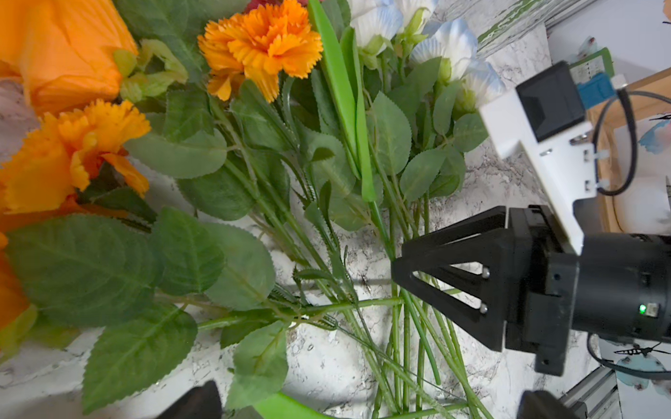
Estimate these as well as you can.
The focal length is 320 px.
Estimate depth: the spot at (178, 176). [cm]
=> Around 17.7 cm
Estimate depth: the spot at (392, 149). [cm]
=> Around 24.2 cm
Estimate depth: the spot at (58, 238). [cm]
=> Around 13.2 cm
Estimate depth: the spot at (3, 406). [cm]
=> Around 15.3 cm
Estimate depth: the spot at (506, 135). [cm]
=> Around 15.1 cm
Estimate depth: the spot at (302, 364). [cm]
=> Around 22.7 cm
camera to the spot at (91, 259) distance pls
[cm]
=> Around 13.5 cm
